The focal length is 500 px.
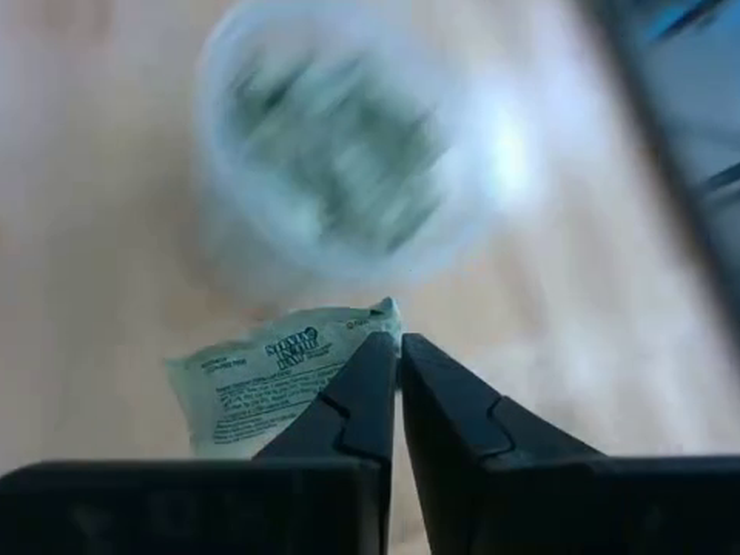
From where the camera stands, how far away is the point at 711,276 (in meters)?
0.400

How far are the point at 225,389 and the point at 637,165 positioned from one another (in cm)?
39.0

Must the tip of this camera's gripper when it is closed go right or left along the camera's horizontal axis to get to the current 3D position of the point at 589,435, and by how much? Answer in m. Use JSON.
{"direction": "right", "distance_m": 0.111}

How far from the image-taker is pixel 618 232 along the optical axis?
0.357 m

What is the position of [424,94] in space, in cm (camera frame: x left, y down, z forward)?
(-2.1, -6.9, 19.0)

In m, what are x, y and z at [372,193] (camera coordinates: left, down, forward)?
(-0.001, -0.027, 0.163)

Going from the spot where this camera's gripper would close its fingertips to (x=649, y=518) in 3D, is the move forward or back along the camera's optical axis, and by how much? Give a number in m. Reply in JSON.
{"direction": "back", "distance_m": 0.072}

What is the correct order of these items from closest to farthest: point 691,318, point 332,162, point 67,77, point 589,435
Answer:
1. point 332,162
2. point 67,77
3. point 589,435
4. point 691,318

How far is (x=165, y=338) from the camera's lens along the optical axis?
0.602ft

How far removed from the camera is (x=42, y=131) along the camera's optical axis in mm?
186

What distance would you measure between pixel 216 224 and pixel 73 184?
54 mm

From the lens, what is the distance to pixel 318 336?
132 mm

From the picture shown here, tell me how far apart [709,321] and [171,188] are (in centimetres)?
37.9

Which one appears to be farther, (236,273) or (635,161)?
(635,161)

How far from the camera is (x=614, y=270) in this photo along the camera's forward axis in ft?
1.106

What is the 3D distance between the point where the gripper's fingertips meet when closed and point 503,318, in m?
0.175

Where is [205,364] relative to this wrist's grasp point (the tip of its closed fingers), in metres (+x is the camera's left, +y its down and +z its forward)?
(0.050, 0.004, 0.019)

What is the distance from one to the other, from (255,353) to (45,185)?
0.381 feet

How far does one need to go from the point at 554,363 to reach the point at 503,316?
0.040m

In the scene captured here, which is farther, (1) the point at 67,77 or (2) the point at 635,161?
(2) the point at 635,161

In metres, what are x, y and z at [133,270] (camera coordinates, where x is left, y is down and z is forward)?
(0.089, -0.003, 0.186)

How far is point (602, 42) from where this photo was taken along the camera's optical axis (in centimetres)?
44.8

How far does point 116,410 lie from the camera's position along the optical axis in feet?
0.550

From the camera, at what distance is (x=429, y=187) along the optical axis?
0.173 metres

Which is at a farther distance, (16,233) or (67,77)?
(67,77)

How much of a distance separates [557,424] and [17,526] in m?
0.266

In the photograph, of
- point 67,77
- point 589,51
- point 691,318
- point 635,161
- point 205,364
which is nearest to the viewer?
point 205,364
